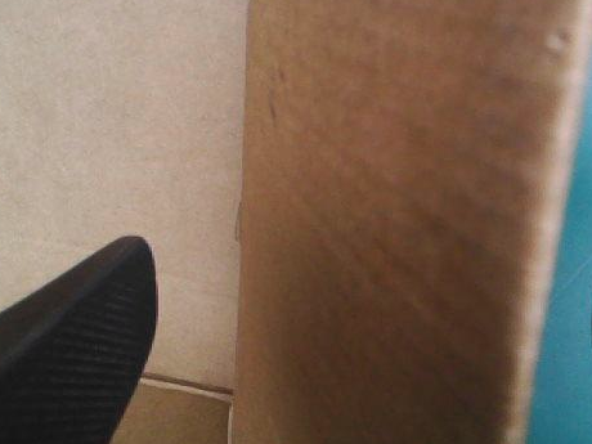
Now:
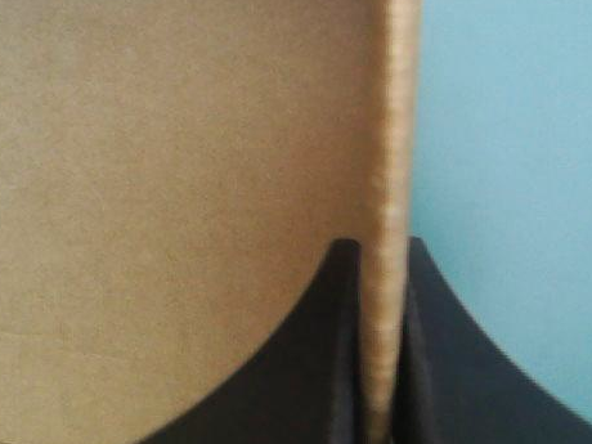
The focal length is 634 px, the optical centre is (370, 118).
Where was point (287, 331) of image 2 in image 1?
on the gripper
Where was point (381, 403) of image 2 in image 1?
moved
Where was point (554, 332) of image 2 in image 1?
out of view
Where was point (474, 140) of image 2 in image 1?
out of view
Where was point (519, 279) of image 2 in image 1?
out of view
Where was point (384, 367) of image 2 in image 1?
moved
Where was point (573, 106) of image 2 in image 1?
out of view
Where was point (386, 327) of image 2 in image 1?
moved
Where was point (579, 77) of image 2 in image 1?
out of view
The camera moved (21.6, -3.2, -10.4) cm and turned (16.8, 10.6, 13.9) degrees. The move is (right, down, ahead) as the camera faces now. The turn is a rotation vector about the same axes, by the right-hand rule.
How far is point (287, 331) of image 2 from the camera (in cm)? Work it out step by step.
In image 1: it moves with the camera, so can't triangulate
Depth by eye ≈ 8.6 cm
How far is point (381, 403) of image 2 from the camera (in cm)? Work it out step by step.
In image 1: it moved, so can't triangulate
Depth by eye ≈ 9.1 cm
